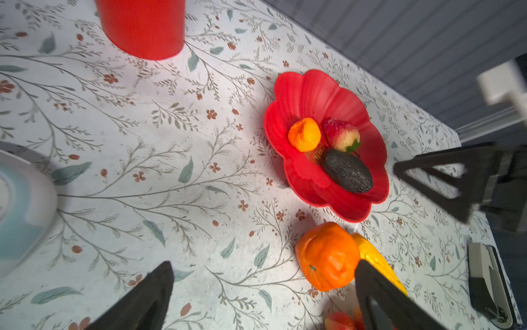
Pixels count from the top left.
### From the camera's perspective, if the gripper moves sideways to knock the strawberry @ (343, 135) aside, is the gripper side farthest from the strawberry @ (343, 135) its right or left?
left

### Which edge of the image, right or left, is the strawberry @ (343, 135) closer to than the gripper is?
right

